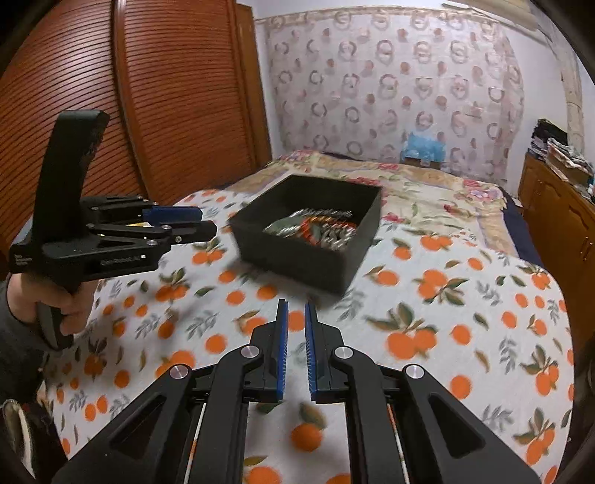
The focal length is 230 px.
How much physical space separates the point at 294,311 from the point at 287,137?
2307mm

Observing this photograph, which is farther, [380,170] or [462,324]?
[380,170]

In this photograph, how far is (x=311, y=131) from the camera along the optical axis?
2000 mm

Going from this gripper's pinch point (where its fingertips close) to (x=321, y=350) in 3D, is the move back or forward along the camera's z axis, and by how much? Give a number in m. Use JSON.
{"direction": "back", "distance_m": 0.045}

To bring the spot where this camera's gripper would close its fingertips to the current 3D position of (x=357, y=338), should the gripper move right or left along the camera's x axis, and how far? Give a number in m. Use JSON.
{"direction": "right", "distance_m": 0.048}

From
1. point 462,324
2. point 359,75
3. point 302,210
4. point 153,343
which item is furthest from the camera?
point 359,75

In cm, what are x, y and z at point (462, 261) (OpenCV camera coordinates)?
(18.9, 1.2, 21.2)

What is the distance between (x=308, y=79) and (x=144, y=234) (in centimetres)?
219.3

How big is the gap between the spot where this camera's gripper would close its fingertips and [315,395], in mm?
64

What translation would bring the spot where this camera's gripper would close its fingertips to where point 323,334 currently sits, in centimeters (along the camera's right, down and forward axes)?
(1.0, -0.1, -3.5)

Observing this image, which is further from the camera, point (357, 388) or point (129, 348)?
point (129, 348)

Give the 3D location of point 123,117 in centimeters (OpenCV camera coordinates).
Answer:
(-69.0, -53.2, 59.5)

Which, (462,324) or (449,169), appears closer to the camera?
(462,324)

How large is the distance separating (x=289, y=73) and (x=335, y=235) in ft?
7.235

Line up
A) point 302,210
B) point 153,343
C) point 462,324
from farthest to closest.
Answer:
1. point 302,210
2. point 153,343
3. point 462,324

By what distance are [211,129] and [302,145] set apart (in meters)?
1.321

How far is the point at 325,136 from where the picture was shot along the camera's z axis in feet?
6.456

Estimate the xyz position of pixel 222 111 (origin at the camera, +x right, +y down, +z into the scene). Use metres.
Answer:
(-0.395, -0.742, 1.006)

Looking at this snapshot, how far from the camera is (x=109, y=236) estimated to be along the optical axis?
4.61 inches

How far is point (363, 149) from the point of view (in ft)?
6.178

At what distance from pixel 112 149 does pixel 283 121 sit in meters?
1.808

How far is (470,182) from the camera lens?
0.990 metres

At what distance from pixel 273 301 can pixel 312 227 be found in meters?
0.086

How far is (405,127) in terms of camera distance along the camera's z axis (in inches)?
62.26

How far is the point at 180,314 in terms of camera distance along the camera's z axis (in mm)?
210

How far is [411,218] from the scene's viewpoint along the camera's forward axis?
0.785 m

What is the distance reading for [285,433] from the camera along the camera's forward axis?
0.119 m
